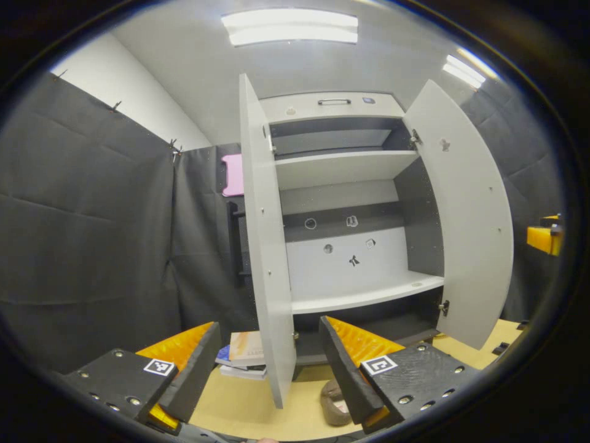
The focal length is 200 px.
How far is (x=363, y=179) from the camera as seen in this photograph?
810mm

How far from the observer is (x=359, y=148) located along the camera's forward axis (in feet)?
2.710

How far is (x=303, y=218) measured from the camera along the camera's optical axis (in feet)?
2.726

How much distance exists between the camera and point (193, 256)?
3.520 ft

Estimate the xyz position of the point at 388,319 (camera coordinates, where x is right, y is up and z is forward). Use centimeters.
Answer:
(39.3, -43.5, 63.4)

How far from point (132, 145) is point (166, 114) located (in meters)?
1.398

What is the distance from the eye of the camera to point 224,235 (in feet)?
3.777

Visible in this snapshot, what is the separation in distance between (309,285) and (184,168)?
1.233m

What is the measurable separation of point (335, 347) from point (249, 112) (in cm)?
38.9

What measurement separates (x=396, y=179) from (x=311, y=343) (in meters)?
0.819

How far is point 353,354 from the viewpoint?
0.310 feet

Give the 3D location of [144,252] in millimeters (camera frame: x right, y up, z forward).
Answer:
(-805, -192, 817)

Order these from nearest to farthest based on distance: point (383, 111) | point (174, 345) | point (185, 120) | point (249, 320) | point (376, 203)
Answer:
point (174, 345) < point (383, 111) < point (376, 203) < point (249, 320) < point (185, 120)

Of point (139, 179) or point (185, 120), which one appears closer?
point (139, 179)

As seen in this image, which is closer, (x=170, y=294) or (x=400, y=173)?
(x=400, y=173)

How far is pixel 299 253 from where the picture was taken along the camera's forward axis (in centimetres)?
80.4

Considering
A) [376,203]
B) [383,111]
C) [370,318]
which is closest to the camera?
[383,111]

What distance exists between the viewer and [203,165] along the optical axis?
4.112ft

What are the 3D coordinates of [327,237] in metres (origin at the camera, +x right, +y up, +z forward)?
(0.136, -0.074, 0.812)

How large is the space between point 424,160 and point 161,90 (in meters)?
2.994

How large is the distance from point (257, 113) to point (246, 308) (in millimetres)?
1125

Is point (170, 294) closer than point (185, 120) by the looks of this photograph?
Yes

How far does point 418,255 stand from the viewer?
658mm
